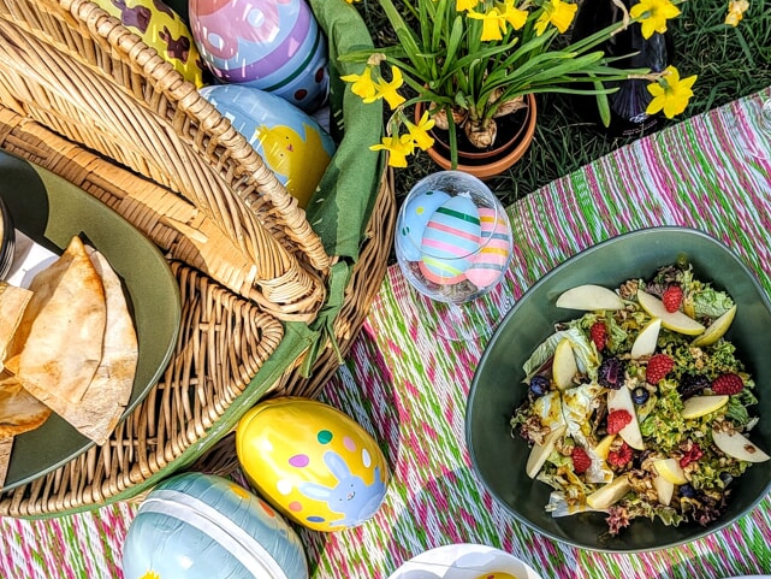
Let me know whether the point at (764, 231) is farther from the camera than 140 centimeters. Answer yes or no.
No
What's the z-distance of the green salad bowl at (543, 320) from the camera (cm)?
About 84.8 centimeters
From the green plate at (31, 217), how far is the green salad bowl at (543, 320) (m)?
About 0.423 meters
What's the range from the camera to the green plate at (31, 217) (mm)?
About 880 millimeters
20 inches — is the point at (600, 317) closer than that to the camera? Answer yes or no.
No
